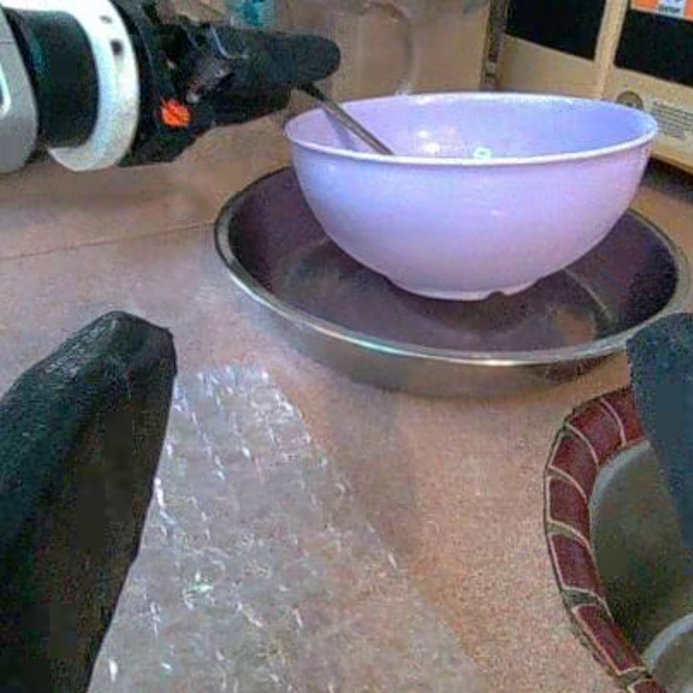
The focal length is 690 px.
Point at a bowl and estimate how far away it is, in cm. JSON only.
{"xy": [472, 191], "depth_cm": 21.6}
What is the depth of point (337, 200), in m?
0.242
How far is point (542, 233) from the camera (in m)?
0.228
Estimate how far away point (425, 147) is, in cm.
32.7
